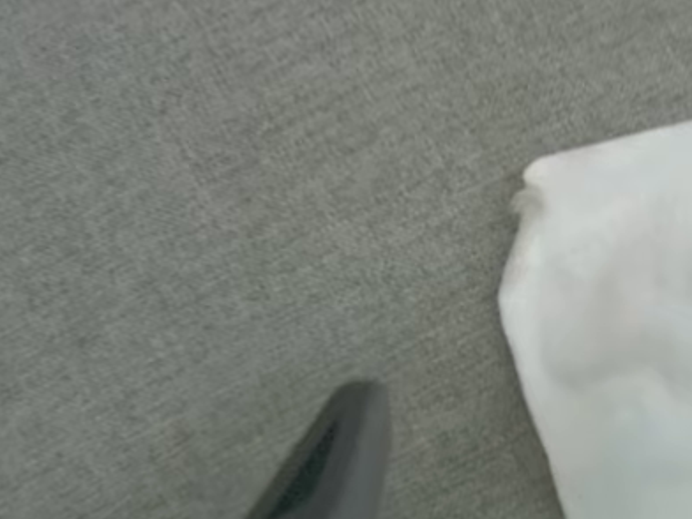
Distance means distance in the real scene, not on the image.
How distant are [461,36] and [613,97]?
29mm

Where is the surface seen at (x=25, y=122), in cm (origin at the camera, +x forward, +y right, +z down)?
(17.1, -5.6, -2.4)

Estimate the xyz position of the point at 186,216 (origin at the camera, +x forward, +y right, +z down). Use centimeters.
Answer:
(16.2, -2.7, -0.7)

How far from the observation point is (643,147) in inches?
5.75

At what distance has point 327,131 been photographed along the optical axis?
15.9 centimetres

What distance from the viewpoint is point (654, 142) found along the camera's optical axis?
0.479ft

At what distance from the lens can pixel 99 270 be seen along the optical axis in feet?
0.537

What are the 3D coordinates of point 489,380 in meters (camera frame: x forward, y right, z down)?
(0.149, 0.025, 0.021)

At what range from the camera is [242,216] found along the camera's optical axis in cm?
16.0

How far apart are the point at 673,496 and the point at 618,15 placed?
8.7 cm

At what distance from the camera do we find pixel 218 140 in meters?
0.163

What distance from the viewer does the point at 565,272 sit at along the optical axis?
0.145 m

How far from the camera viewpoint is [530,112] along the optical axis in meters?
0.153

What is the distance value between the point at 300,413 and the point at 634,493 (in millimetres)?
60

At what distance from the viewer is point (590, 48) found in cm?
15.3
